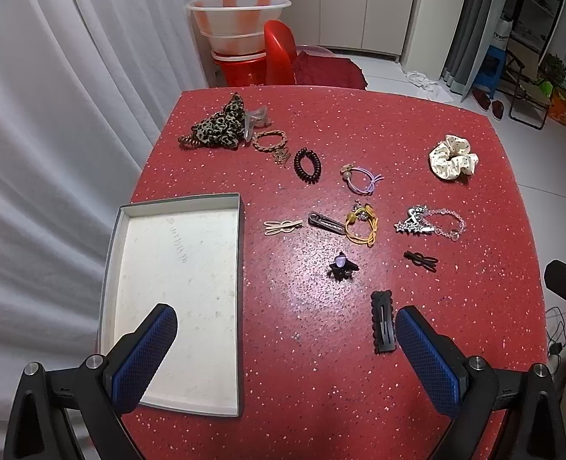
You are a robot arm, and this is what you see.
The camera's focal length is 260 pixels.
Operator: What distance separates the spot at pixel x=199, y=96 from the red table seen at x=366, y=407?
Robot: The direct distance between the spot at pixel x=199, y=96 and the red table seen at x=366, y=407 works out to 65.5 centimetres.
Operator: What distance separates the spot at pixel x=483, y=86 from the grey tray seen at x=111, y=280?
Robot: The direct distance between the spot at pixel x=483, y=86 and the grey tray seen at x=111, y=280 works out to 229.0 centimetres.
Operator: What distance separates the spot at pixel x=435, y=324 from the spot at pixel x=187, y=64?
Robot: The direct distance between the spot at pixel x=435, y=324 and the spot at pixel x=187, y=64 works out to 116.1 centimetres.
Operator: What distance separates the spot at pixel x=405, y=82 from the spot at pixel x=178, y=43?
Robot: The direct distance between the spot at pixel x=405, y=82 and the spot at pixel x=178, y=43 works out to 136.5 centimetres.
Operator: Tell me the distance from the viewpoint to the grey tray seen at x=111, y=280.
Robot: From where the picture was taken, the grey tray seen at x=111, y=280 is about 32.5 centimetres away.
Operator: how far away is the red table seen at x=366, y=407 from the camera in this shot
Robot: The range from the camera to the red table seen at x=366, y=407 is 25.7 centimetres.
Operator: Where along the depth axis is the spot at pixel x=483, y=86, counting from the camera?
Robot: Along the camera's viewing axis, the spot at pixel x=483, y=86 is 128.7 centimetres out.
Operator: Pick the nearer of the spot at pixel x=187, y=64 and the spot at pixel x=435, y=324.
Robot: Of the spot at pixel x=187, y=64 and the spot at pixel x=435, y=324, the lower depth value goes to the spot at pixel x=435, y=324.
